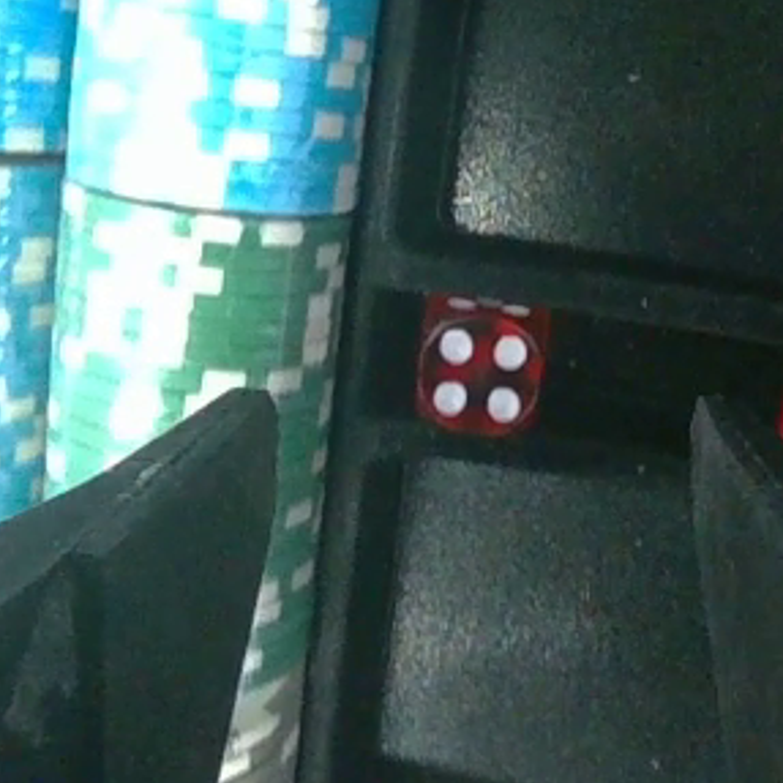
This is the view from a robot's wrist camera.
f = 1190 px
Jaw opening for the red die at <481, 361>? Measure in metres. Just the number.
0.017
